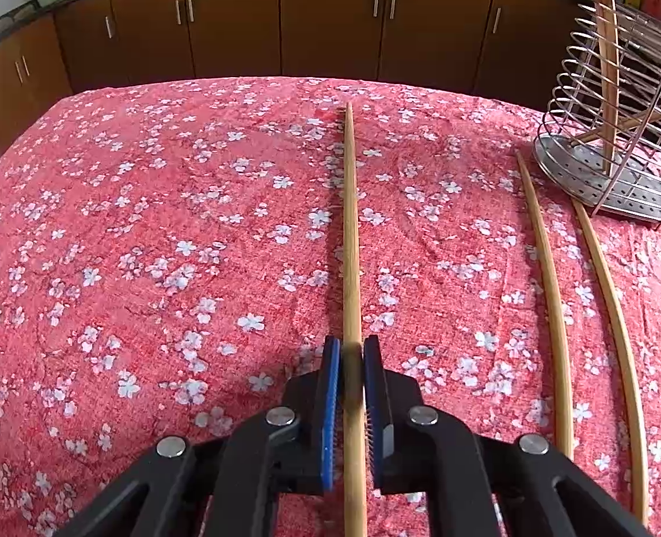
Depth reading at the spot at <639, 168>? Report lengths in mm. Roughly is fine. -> 212
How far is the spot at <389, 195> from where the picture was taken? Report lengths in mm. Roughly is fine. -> 190
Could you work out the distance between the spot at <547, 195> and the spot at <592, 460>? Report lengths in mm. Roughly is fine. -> 164
